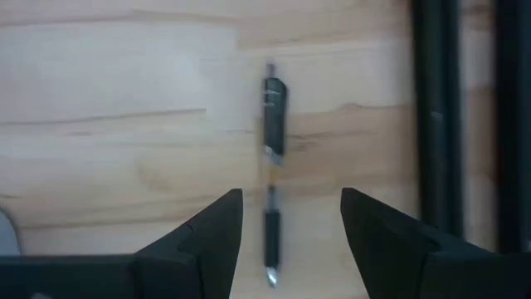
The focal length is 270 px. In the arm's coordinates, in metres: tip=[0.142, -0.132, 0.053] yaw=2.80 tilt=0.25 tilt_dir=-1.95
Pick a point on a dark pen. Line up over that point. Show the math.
Dark pen: at (272, 125)
Spot straight below the gripper: (281, 167)
Gap right in the picture: about -0.006 m
Gap up in the picture: about 0.028 m
Picture right, in the arm's axes = (cos(yaw), sin(yaw)) = (cos(2.80), sin(2.80)) = (-0.942, 0.335)
Picture up, in the arm's axes = (-sin(yaw), cos(yaw)) = (-0.335, -0.942)
Move = gap right * picture right + gap up * picture up = -0.006 * (-0.942, 0.335) + 0.028 * (-0.335, -0.942) = (-0.004, -0.028) m
New position = tip + move = (0.142, -0.132) + (-0.004, -0.028) = (0.138, -0.160) m
Length of the move = sqrt((-0.004)^2 + (-0.028)^2) = 0.028 m
Already lined up (within 0.02 m)? 0.028 >= 0.02, so no
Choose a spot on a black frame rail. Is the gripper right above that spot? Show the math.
Black frame rail: at (436, 116)
Spot straight below the gripper: (281, 167)
Gap right in the picture: about 0.096 m
Gap up in the picture: about 0.034 m
Picture right, in the arm's axes = (cos(yaw), sin(yaw)) = (cos(2.80), sin(2.80)) = (-0.942, 0.335)
Picture up, in the arm's axes = (-sin(yaw), cos(yaw)) = (-0.335, -0.942)
Move = gap right * picture right + gap up * picture up = 0.096 * (-0.942, 0.335) + 0.034 * (-0.335, -0.942) = (-0.102, 0.000) m
New position = tip + move = (0.142, -0.132) + (-0.102, 0.000) = (0.040, -0.132) m
Length of the move = sqrt((-0.102)^2 + 0.000^2) = 0.102 m
Lined up (within 0.02 m)? 0.102 >= 0.02, so no
